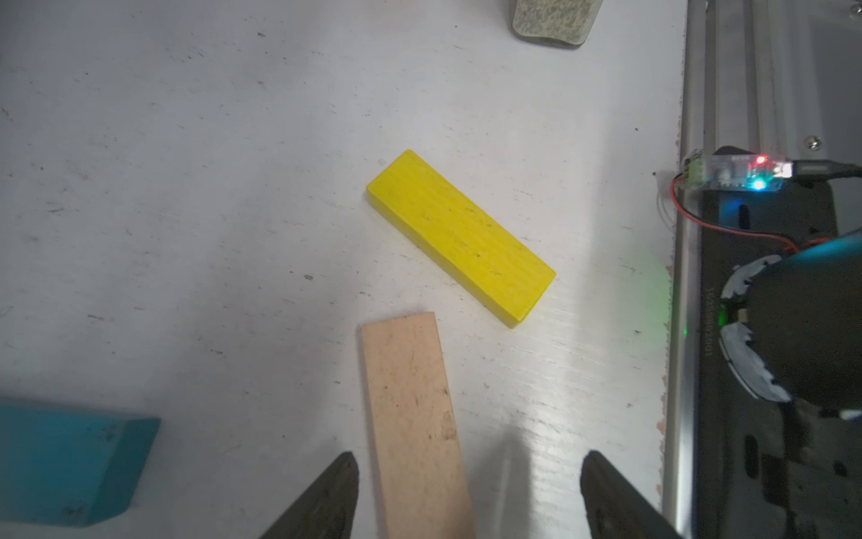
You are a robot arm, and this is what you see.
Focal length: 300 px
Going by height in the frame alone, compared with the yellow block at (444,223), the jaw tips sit lower.
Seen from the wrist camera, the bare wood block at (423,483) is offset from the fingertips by 1.2 cm to the left.
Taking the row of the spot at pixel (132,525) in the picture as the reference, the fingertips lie above it.
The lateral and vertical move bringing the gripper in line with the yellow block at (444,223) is 0.5 cm to the left and 5.2 cm up.
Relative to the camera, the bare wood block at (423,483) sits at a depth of 10.1 cm.
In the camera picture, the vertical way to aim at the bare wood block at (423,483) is down.
